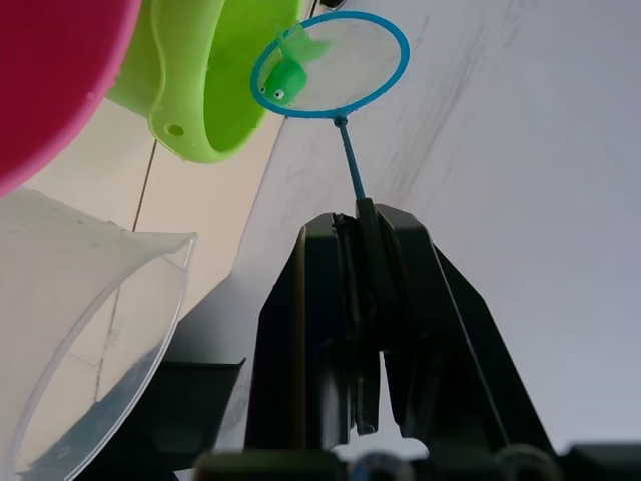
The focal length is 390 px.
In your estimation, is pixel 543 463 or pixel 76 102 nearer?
pixel 543 463

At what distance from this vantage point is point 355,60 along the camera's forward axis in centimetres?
18.1

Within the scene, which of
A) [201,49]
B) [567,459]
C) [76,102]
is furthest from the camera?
[201,49]

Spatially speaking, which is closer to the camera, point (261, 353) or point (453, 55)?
point (261, 353)

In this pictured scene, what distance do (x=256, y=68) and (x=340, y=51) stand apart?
40 mm

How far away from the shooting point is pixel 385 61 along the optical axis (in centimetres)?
18.0

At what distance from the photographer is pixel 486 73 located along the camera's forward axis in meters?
0.61

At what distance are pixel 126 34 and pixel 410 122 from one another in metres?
0.59

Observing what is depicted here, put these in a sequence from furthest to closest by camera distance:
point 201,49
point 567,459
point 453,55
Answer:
point 453,55 > point 201,49 > point 567,459

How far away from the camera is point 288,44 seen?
7.41 inches

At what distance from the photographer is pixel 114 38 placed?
105mm

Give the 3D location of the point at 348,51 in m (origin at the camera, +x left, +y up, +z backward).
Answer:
(-0.013, 0.088, -0.185)

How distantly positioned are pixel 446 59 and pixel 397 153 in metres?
0.16

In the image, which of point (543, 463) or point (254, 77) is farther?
point (254, 77)

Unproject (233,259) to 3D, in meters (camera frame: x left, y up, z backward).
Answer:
(0.163, -0.040, -0.738)

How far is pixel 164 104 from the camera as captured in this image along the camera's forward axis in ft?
0.55

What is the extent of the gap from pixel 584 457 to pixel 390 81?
16.0 centimetres

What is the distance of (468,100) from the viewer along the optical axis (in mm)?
626

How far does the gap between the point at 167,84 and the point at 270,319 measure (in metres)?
0.14

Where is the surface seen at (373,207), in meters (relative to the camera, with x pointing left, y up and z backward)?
(-0.011, 0.006, -0.084)

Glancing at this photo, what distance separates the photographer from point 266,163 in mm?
657

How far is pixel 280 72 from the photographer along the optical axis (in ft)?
0.60

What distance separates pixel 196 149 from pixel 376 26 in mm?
108
